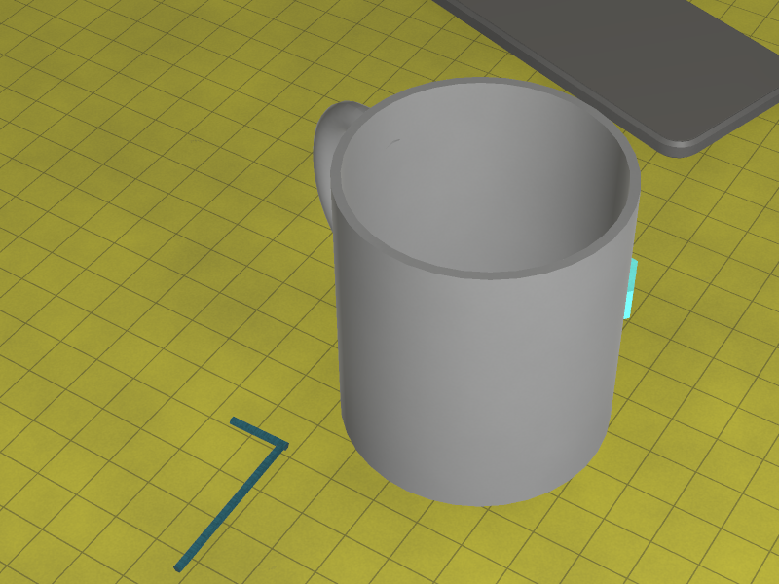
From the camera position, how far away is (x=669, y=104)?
2.072 feet

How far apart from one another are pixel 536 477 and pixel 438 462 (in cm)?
3.1

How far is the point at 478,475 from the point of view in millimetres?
493

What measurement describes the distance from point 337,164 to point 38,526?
14.7 cm

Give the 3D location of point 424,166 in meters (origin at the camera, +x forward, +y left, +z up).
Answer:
(0.514, -0.011, 0.040)

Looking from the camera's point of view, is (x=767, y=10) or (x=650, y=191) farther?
(x=767, y=10)

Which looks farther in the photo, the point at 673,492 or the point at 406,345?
the point at 673,492

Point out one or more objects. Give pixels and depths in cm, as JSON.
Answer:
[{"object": "hex key", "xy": [240, 492], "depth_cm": 50.5}]

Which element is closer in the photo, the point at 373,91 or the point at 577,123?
the point at 577,123

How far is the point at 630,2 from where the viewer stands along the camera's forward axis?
0.680 meters

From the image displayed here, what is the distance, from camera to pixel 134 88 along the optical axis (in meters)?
0.655

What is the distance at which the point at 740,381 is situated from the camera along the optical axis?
540 millimetres

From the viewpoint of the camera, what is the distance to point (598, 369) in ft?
1.586

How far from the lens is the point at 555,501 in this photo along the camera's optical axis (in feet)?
1.658

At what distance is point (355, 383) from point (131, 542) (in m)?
0.084

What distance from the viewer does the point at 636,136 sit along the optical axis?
628 millimetres

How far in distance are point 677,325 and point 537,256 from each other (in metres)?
0.058

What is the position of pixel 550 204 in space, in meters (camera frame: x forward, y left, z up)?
(0.520, -0.052, 0.028)
